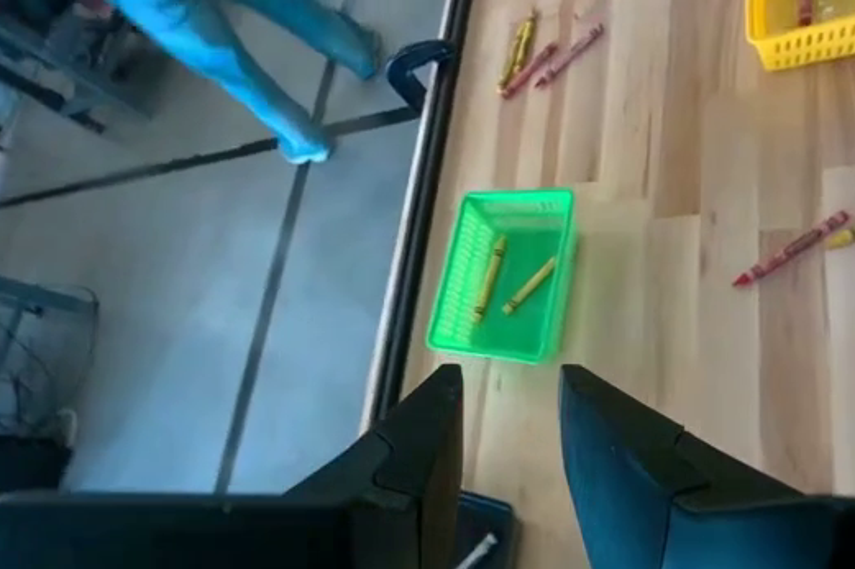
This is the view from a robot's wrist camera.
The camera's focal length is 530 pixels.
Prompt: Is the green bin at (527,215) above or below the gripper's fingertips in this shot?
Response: Above.

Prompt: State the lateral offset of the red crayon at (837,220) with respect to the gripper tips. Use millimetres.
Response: right by 262

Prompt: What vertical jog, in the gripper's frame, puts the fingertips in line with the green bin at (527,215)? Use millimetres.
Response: down by 41

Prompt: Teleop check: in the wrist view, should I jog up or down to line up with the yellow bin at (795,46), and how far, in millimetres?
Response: up by 101

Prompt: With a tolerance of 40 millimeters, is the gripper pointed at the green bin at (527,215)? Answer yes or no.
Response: No.

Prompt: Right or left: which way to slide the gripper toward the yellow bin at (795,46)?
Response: right

